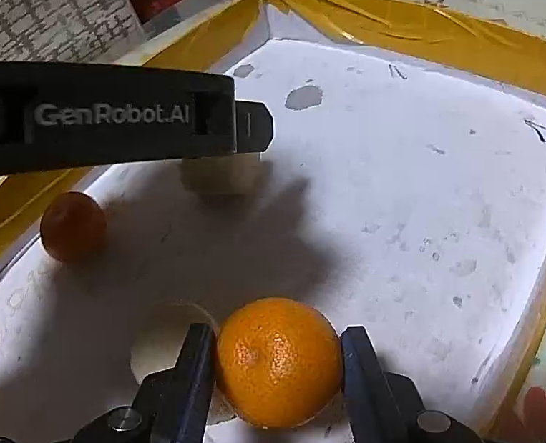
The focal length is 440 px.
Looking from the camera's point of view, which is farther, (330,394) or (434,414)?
(330,394)

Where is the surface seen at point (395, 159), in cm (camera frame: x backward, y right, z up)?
(-20.5, 5.9, 3.0)

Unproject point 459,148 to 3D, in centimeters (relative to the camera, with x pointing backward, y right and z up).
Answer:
(-20.1, 9.2, 3.6)

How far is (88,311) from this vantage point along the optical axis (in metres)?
0.18

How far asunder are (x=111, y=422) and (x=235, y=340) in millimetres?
45

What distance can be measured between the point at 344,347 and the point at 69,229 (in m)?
0.14

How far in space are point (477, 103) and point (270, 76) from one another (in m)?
0.13

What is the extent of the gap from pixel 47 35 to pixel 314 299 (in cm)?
82.7

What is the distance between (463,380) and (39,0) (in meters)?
0.90

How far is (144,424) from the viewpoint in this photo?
0.250 ft

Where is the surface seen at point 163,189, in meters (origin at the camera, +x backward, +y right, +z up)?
(-0.224, -0.057, 0.017)

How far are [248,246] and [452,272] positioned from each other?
86mm

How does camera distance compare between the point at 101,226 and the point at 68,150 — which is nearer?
the point at 68,150

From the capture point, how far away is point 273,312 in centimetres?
11.7

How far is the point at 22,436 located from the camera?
148mm

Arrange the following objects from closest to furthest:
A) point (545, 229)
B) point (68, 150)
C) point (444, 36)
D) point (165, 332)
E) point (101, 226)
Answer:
1. point (68, 150)
2. point (165, 332)
3. point (545, 229)
4. point (101, 226)
5. point (444, 36)

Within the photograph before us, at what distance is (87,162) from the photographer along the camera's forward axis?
0.237ft

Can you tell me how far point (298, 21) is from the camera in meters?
0.28

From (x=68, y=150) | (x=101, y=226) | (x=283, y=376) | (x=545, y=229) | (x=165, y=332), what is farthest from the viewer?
(x=101, y=226)

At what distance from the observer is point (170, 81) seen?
83 mm

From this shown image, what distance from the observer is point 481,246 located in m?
0.17

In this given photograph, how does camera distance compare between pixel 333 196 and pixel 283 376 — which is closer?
pixel 283 376

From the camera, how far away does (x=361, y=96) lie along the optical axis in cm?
24.1
